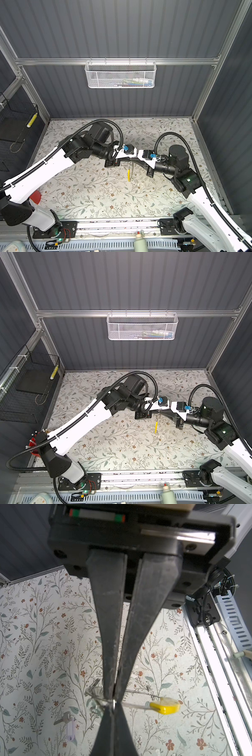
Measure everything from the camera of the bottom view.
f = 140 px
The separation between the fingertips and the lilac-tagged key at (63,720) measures 36 cm.
